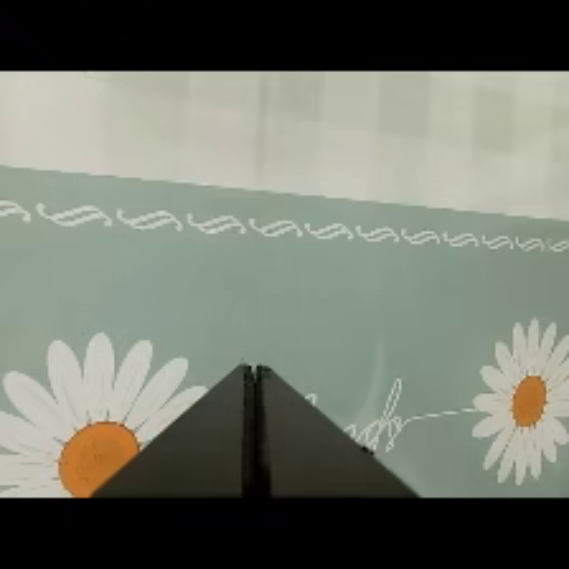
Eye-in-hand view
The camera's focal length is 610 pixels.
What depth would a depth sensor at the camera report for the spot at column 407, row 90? roughly 35.6 centimeters
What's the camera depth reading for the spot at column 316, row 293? roughly 33.8 centimeters
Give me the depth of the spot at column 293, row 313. roughly 33.1 centimeters
